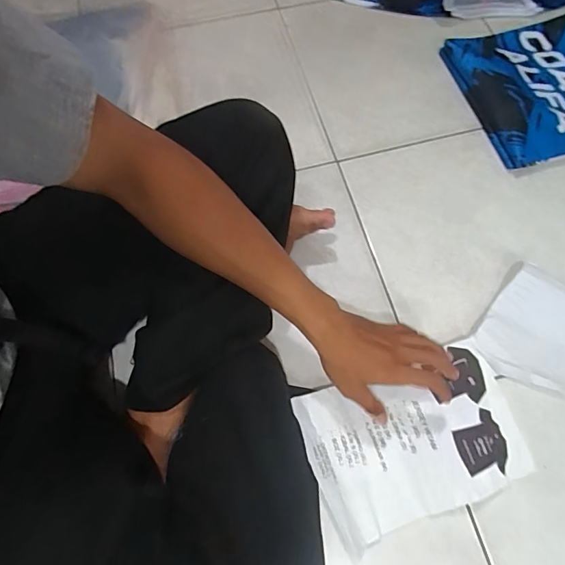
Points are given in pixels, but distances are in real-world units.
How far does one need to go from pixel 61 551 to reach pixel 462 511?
0.42 meters

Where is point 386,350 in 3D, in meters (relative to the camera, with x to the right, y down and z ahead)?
(0.116, 0.074, 0.449)

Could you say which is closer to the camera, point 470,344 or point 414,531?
point 414,531

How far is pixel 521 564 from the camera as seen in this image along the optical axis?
0.48 metres

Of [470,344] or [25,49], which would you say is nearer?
[25,49]

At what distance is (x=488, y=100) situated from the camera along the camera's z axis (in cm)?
67.8

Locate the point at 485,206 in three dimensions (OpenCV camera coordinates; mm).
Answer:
(332, -124, 636)

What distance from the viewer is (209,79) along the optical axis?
772 mm

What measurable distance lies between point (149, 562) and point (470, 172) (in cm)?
67.0

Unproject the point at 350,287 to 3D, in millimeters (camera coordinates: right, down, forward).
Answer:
(103, 6, 601)

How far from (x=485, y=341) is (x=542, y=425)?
0.397 feet

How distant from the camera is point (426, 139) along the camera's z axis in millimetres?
684

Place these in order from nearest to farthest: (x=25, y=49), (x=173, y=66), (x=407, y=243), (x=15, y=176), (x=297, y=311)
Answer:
1. (x=25, y=49)
2. (x=15, y=176)
3. (x=297, y=311)
4. (x=407, y=243)
5. (x=173, y=66)

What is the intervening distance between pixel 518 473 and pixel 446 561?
0.14 m

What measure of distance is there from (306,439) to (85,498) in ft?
0.78

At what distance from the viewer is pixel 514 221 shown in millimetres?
626

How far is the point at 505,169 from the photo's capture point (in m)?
0.66

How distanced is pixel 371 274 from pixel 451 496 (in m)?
0.30

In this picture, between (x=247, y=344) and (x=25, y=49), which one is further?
(x=247, y=344)

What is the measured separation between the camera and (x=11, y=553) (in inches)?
13.51

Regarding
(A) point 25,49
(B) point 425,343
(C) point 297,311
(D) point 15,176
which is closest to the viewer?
(A) point 25,49

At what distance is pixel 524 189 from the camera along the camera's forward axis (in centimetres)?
64.3

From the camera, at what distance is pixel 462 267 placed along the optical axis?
597mm
